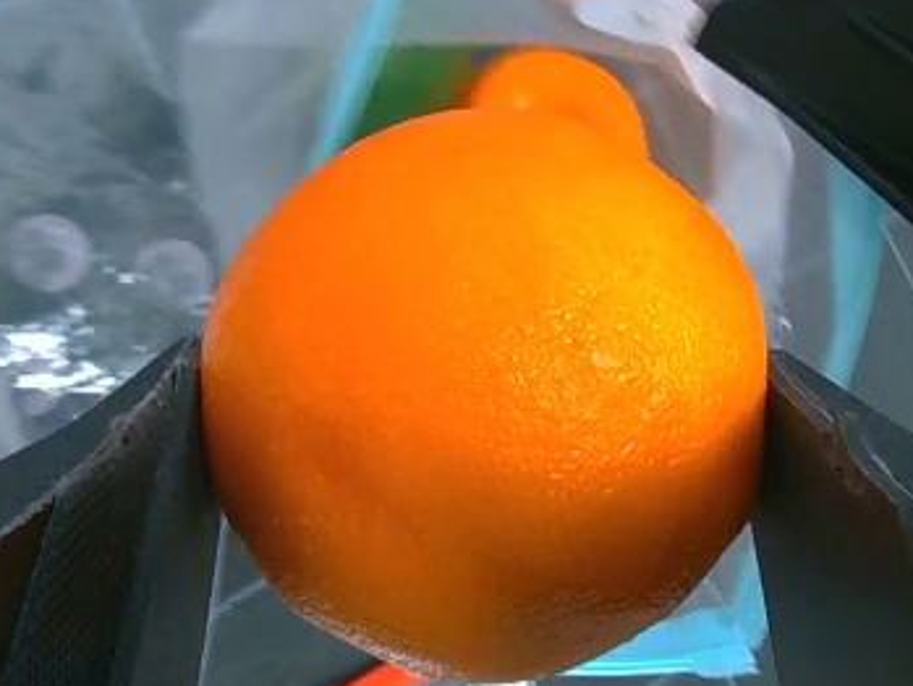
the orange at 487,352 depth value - 10.9 cm
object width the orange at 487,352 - 6.7 cm
